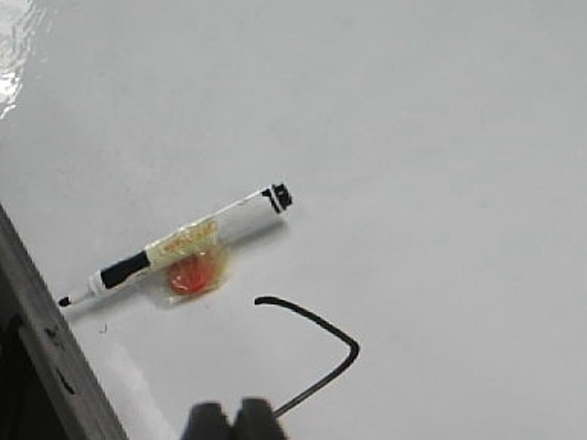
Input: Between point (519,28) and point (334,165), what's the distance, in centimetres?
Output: 12.6 centimeters
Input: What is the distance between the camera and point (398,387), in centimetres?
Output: 33.0 centimeters
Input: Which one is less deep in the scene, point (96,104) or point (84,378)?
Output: point (84,378)
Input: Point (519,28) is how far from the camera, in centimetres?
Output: 42.6 centimeters
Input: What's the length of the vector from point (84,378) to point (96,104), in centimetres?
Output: 20.3 centimeters
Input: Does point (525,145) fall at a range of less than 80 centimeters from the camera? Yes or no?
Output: yes
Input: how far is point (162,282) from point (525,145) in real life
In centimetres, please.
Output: 19.8 centimeters
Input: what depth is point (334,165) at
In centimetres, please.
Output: 40.9 centimeters
